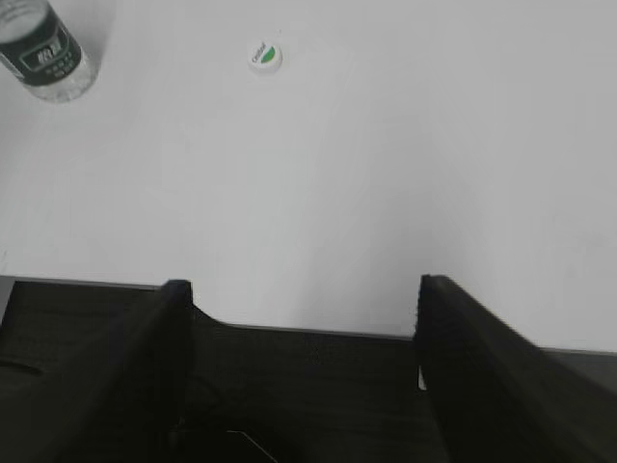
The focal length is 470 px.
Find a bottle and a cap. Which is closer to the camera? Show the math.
Bottle: at (43, 54), depth ~ 38.2 cm
Cap: at (265, 56), depth ~ 42.8 cm
Compare the depths: 38.2 < 42.8
Closer to the camera: bottle
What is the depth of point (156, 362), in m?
0.095
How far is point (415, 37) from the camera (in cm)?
44.0
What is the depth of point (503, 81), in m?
0.418
